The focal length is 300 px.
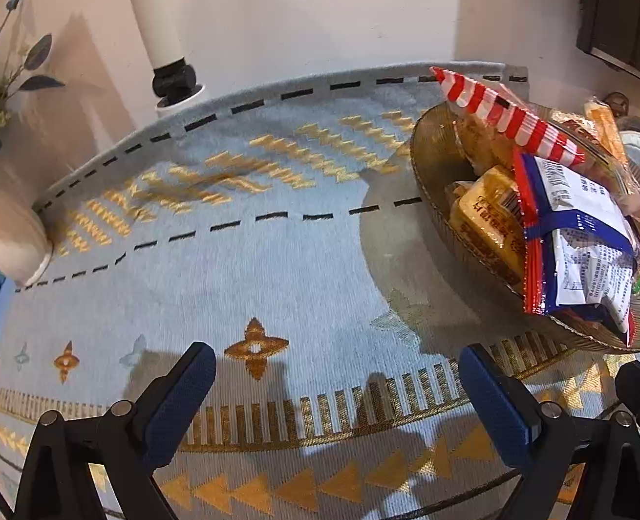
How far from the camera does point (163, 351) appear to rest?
19.5cm

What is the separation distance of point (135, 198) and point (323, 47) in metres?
0.236

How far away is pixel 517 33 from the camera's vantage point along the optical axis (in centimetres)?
21.4

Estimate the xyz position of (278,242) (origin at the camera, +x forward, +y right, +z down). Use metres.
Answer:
(0.228, -0.032, -0.013)

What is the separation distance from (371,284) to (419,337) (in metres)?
0.052

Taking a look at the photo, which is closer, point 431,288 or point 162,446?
point 162,446

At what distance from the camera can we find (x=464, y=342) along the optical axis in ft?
0.579

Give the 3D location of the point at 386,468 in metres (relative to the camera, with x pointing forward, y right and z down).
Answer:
(0.137, 0.036, 0.119)

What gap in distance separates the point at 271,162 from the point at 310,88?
7.3 cm

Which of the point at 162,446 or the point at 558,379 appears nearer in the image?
the point at 162,446

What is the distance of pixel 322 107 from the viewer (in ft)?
0.751

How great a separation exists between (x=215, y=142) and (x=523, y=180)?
8.50 inches

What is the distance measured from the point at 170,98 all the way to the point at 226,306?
169 millimetres

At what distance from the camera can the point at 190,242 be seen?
0.231 meters

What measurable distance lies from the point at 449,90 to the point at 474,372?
167mm

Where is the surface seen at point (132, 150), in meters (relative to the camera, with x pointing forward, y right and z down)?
(0.218, -0.170, -0.098)

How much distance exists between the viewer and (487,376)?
0.268 ft

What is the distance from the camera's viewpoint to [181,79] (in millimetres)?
180

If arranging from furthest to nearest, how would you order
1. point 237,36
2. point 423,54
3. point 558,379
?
point 423,54
point 237,36
point 558,379

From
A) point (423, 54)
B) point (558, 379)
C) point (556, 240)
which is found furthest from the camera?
point (423, 54)

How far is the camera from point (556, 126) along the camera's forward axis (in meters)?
0.149

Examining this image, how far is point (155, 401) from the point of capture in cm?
7.0
